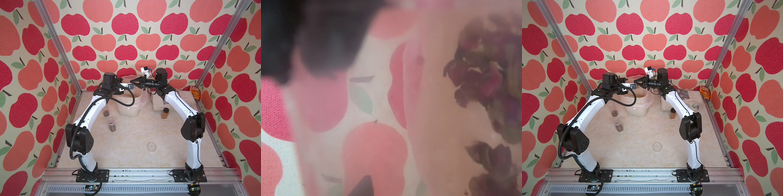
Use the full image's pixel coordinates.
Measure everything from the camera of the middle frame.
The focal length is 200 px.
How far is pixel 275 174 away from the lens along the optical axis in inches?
14.07

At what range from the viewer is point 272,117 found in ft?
1.130

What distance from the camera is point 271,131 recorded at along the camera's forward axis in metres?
0.346

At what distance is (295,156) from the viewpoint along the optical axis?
1.185ft
